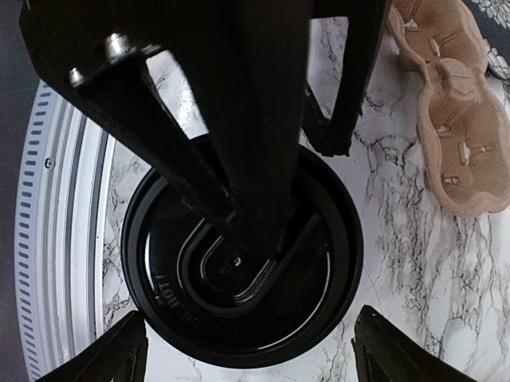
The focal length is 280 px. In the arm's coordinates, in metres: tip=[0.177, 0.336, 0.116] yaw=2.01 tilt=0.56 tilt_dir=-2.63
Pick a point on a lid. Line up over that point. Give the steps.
Lid: at (239, 271)
Where the gripper would land: (251, 328)
Error right in the picture ≈ -0.004 m
Error up in the picture ≈ 0.023 m
Picture right, in the arm's axes = (cos(yaw), sin(yaw)) = (cos(2.01), sin(2.01)) = (-0.425, 0.905)
Picture up, in the arm's axes = (-sin(yaw), cos(yaw)) = (-0.905, -0.425)
Move = error right · picture right + error up · picture up = -0.004 · (-0.425, 0.905) + 0.023 · (-0.905, -0.425) = (-0.019, -0.013) m
Goal = tip + move = (0.177, 0.336) + (-0.019, -0.013) = (0.158, 0.323) m
Length of the move = √((-0.019)² + (-0.013)²) = 0.023 m
Lined up to begin with (within 0.02 m)? 0.023 ≥ 0.02, so no
